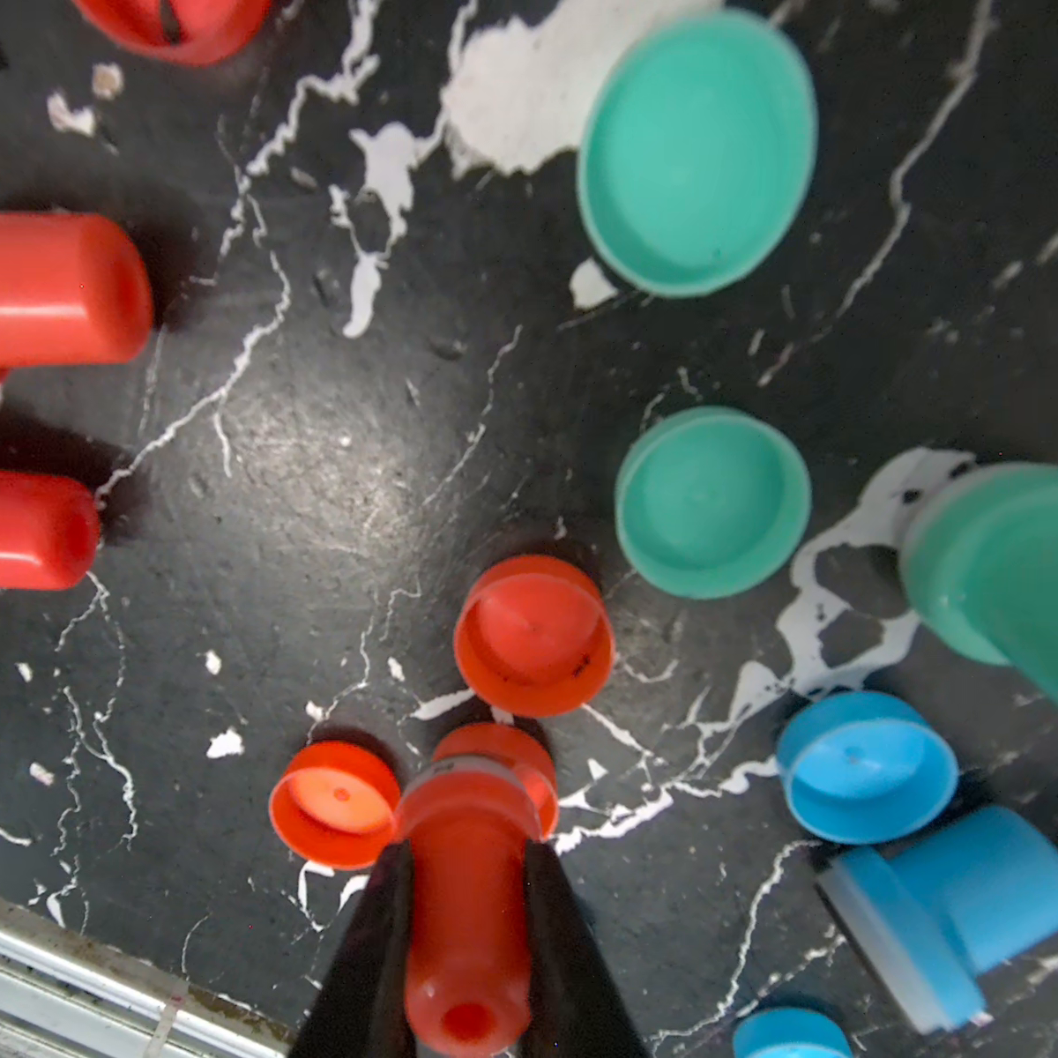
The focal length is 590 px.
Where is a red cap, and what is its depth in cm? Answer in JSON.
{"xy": [533, 633], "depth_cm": 10.3}
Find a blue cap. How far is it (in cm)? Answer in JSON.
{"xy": [868, 773], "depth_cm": 10.7}
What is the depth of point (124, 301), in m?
0.080
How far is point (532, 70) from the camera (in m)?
0.073
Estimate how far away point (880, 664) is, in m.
0.100
